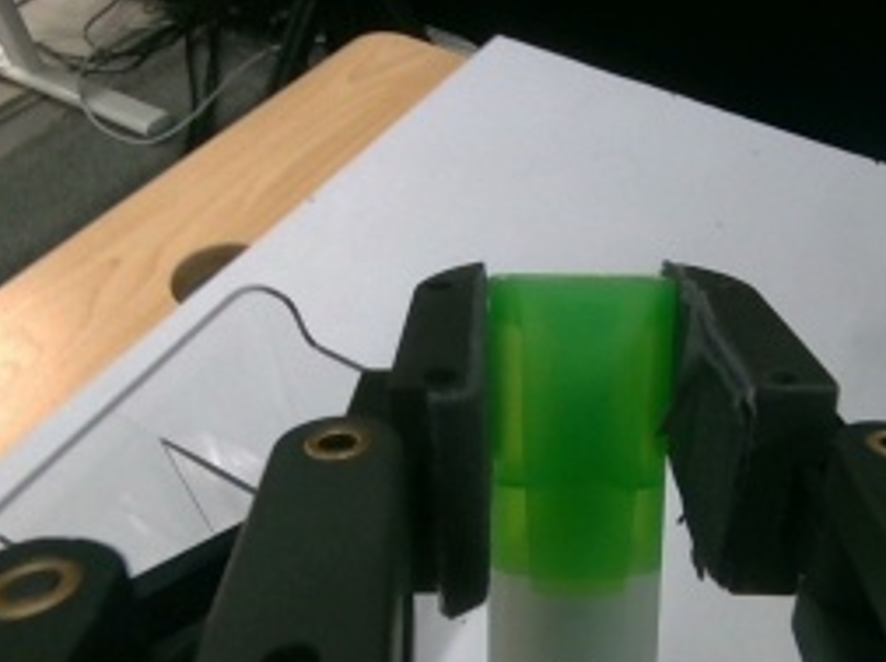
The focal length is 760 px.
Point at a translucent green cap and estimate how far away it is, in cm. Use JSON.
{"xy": [579, 327], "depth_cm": 10.2}
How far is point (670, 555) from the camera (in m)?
0.269
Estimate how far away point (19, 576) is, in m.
0.063
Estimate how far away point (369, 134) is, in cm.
46.2
